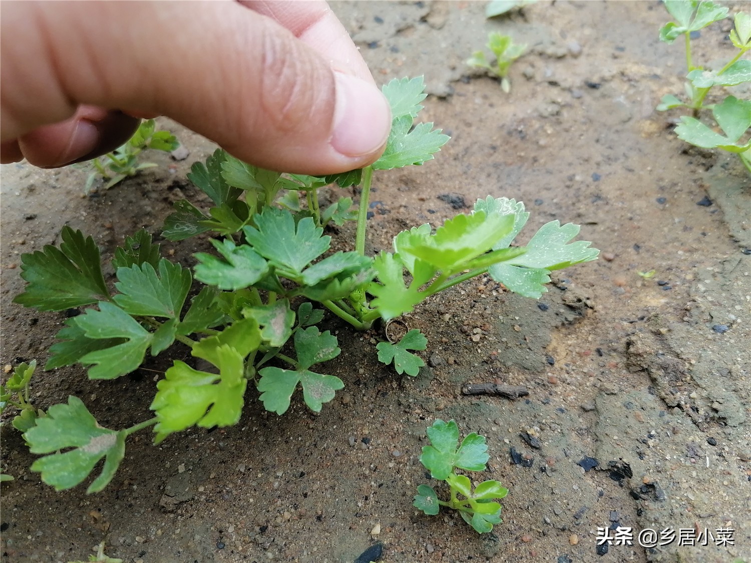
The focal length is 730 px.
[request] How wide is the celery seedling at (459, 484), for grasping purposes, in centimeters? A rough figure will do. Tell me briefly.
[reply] Around 2 cm, I'd say.
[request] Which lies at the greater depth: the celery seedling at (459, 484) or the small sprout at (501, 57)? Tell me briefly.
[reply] The small sprout, by depth.
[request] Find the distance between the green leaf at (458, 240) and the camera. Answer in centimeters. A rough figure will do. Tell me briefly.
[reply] Somewhere near 14 cm.
